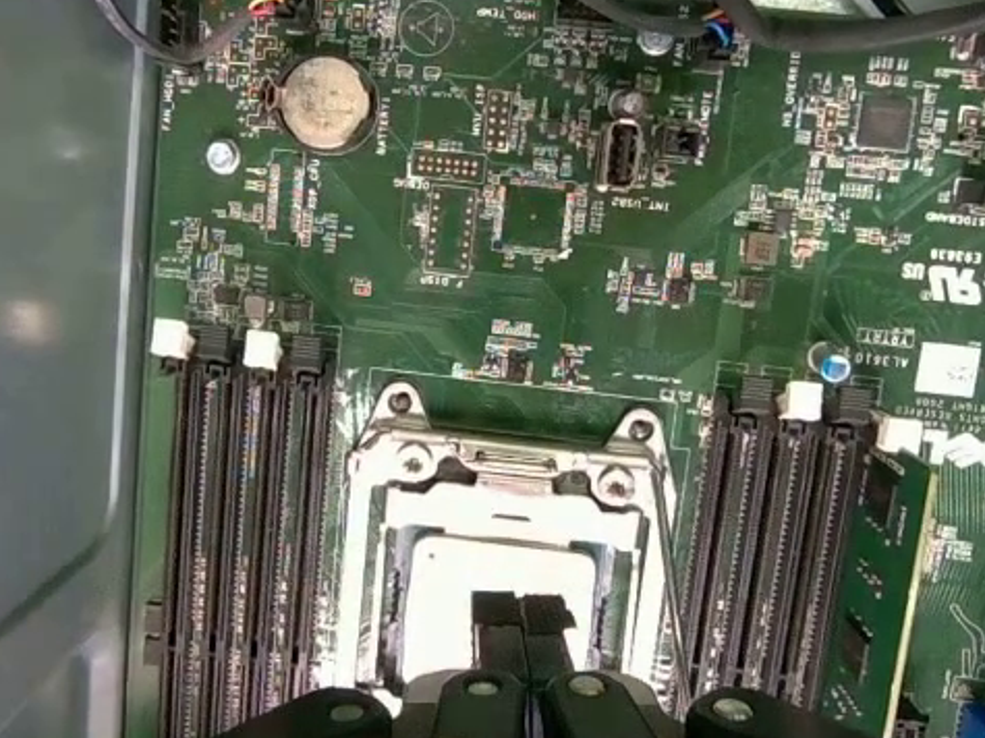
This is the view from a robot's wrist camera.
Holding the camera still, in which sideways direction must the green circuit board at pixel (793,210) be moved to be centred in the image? left
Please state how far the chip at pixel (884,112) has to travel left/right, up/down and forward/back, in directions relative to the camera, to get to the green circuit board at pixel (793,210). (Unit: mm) 19 to the left, 21 down, 3 forward
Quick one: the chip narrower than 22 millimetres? Yes.
